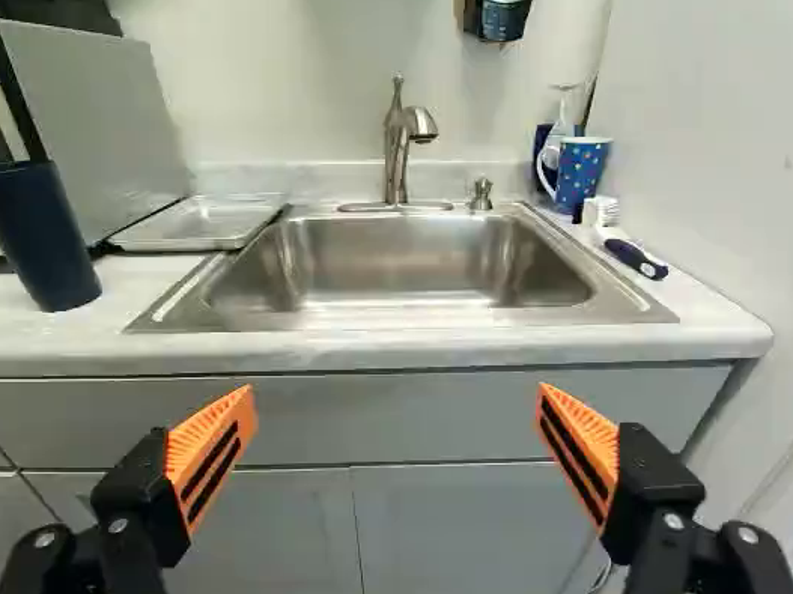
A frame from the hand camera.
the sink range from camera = 58.7 centimeters
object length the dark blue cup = 17.2 centimeters
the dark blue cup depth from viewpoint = 40.1 centimeters
